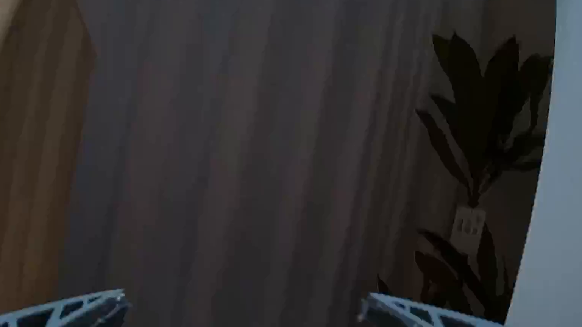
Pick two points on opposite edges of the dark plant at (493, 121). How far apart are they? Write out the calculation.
Real size ≈ 35.4 cm
Opposite edges: (417, 114), (536, 126)
Size in the image = √((536 − 417)² + (126 − 114)²) = 120 px
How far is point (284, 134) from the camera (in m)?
1.140
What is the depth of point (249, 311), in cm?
113.2
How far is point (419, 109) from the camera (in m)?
1.142
